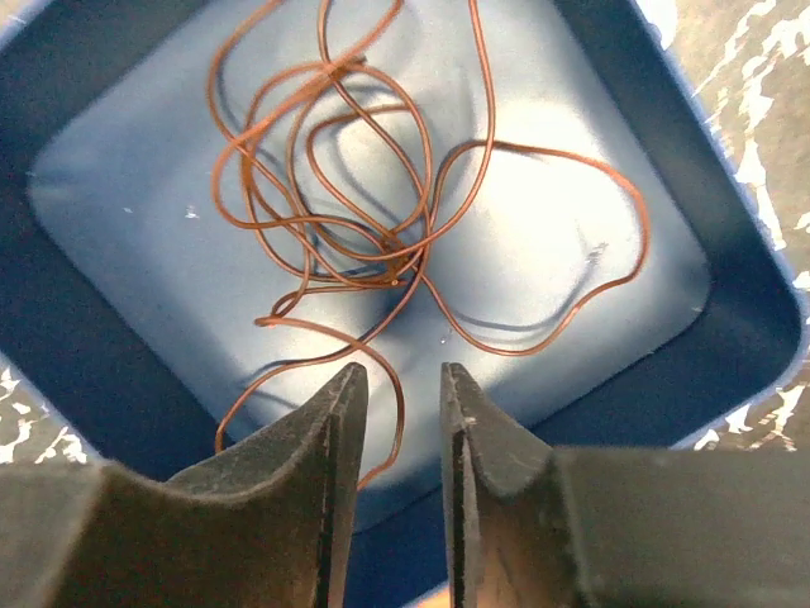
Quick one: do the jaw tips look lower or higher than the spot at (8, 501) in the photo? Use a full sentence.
The jaw tips are higher in the photo.

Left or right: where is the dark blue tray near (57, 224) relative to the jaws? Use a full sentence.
The dark blue tray near (57, 224) is positioned to the gripper's left.

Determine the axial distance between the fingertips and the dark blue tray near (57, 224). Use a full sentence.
For the fingertips to be even with the dark blue tray near (57, 224), the arm must advance 65 millimeters.

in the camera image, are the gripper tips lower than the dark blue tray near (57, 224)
Yes.

